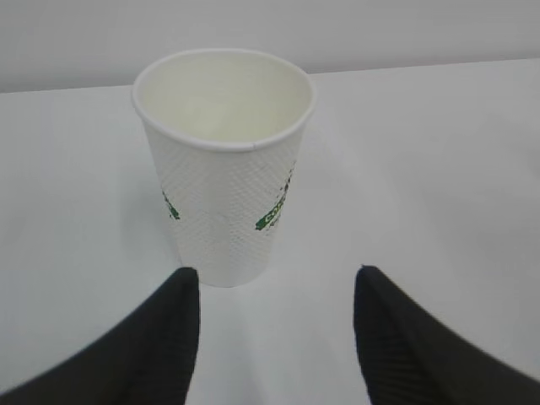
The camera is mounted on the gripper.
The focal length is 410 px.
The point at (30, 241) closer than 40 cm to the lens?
Yes.

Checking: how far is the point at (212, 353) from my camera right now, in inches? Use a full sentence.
The point at (212, 353) is at a depth of 8.5 in.

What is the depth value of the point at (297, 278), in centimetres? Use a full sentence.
Looking through the camera, the point at (297, 278) is about 25.6 cm away.

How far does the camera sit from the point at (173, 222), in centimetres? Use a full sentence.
Along the camera's viewing axis, the point at (173, 222) is 22.3 cm out.

